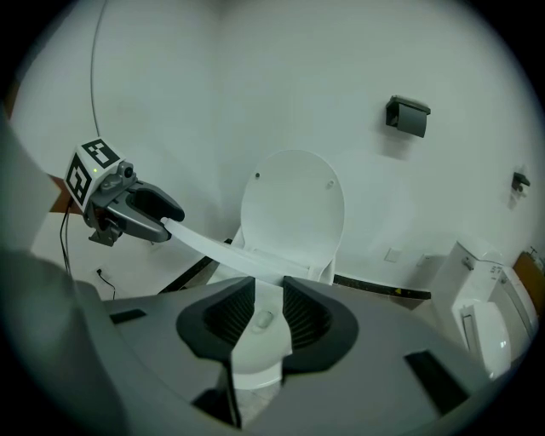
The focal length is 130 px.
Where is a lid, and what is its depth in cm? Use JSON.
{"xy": [292, 215], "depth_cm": 43.2}
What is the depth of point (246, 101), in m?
0.598
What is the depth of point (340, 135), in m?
0.498
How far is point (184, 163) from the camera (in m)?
0.653
